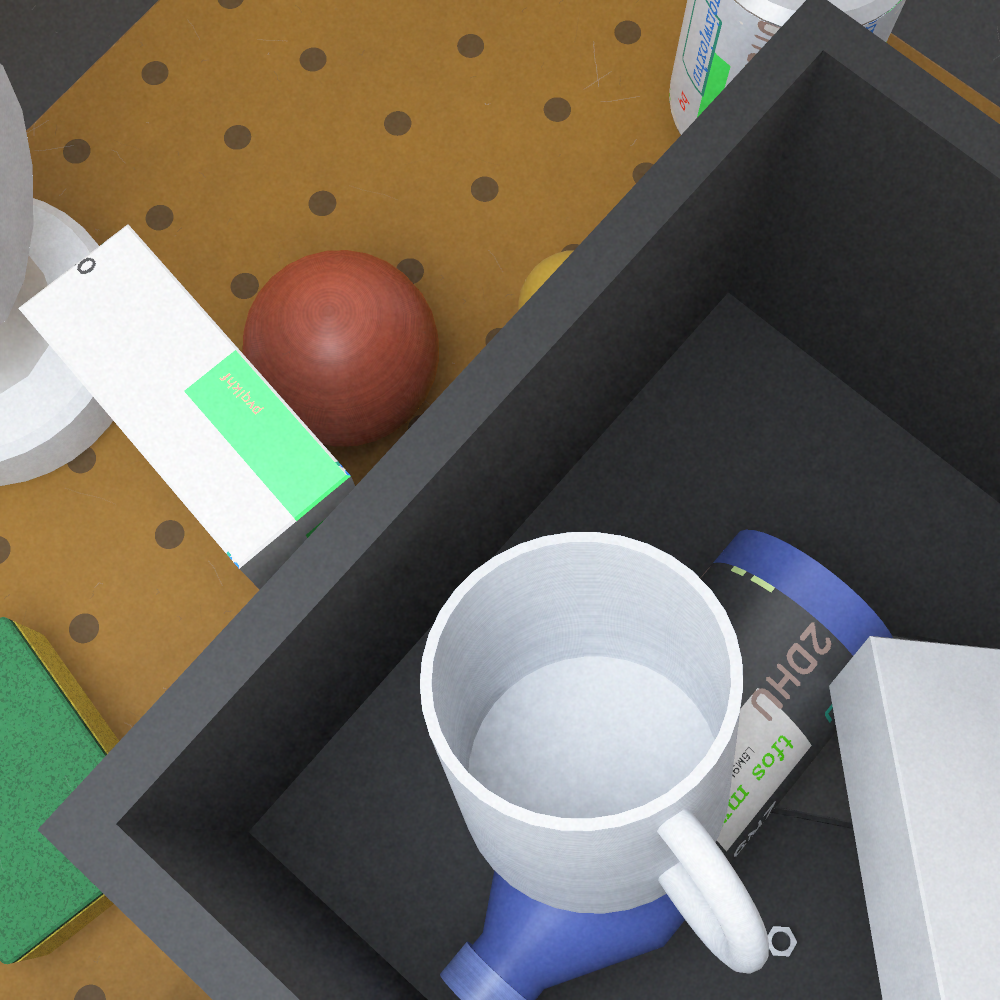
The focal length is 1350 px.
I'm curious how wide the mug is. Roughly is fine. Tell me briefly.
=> 0.07 meters, roughly.
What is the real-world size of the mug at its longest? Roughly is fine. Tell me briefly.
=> It's about 0.11 meters long.
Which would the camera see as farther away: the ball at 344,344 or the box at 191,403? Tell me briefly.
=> The ball.
